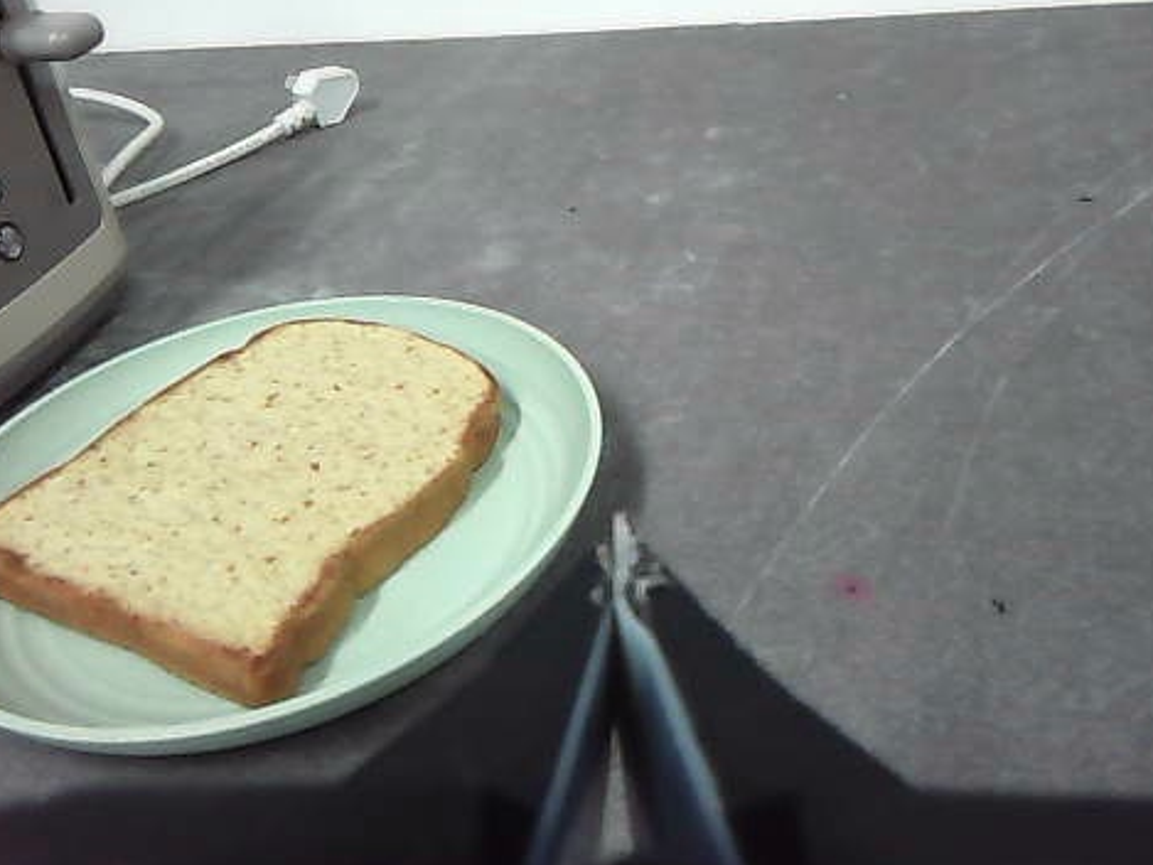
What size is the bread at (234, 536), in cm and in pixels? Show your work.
Real span ≈ 13.8 cm
Edges: (91, 633), (482, 369)
Apparent span = √((482 - 91)² + (633 - 369)²) = 472 px
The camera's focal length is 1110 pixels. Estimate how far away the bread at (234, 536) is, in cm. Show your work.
Distance from the camera = focal length · real span / apparent span = 1110 · 13.8 / 472 = 32.5 cm
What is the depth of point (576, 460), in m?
0.33
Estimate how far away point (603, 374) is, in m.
0.40
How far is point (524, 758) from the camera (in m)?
0.08
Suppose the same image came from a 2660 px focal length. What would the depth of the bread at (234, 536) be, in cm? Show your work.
Distance from the camera = focal length · real span / apparent span = 2660 · 13.8 / 472 = 77.8 cm
